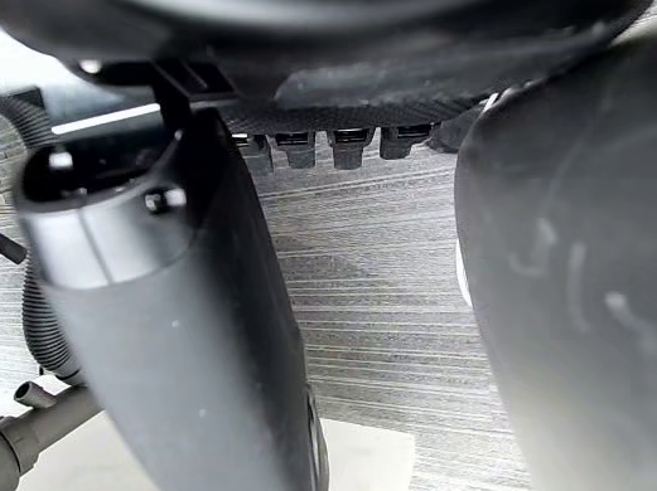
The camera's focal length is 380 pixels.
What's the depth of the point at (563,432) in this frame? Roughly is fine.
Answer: 71 mm
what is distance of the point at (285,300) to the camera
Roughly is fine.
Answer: 72 mm
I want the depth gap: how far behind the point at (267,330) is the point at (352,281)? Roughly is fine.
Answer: 629 mm
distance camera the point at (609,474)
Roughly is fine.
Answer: 70 mm
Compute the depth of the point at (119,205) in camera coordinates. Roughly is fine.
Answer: 42 mm
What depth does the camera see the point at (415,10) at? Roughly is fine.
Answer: 46 mm
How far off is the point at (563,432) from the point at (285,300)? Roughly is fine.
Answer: 56 mm
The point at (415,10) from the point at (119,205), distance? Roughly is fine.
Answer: 41 mm
